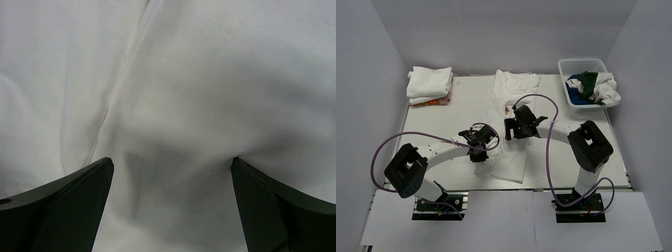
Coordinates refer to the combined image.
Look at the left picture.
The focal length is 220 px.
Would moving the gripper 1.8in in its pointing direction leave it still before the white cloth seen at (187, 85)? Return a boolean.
false

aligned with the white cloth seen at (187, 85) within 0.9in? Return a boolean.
false

